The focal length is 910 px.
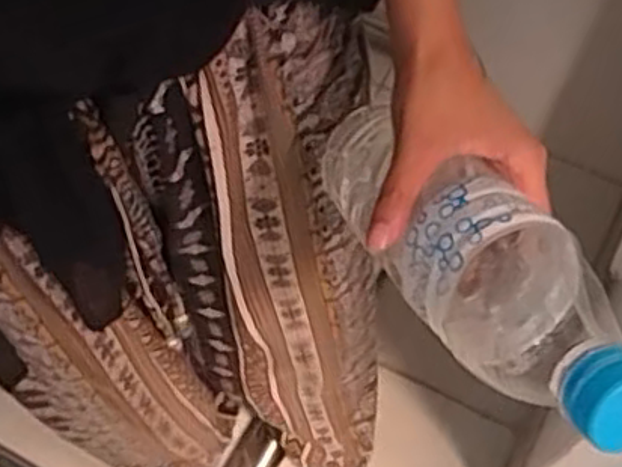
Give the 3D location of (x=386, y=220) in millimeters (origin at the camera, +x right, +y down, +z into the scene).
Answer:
(32, -5, 384)

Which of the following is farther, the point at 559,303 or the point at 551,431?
the point at 551,431

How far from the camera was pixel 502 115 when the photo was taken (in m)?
0.408

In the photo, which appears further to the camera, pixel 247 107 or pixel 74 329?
pixel 74 329

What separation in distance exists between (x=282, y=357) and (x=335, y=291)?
0.349 feet

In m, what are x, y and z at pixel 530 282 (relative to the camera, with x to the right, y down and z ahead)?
(0.096, 0.021, 0.397)

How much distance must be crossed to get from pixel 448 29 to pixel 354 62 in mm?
120

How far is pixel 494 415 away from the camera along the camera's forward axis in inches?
44.49

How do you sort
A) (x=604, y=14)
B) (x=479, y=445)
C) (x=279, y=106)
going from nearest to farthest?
(x=279, y=106) → (x=479, y=445) → (x=604, y=14)

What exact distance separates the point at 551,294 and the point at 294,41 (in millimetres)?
186

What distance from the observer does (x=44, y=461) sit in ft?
3.792

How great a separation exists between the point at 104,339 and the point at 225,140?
24.2 centimetres

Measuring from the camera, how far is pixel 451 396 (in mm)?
1170

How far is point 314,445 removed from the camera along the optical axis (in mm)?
1050

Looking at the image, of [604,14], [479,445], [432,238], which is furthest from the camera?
[604,14]

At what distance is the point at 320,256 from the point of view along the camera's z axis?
653 mm

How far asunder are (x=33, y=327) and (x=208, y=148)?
18.6cm

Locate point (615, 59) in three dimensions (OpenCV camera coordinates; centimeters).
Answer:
(48.3, -27.6, 146.1)

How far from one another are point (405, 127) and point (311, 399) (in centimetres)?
55.8

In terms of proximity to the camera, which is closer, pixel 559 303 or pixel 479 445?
pixel 559 303

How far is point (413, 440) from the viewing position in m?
1.179

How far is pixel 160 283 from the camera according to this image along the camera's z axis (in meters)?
0.600

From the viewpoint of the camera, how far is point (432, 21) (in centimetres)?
41.5
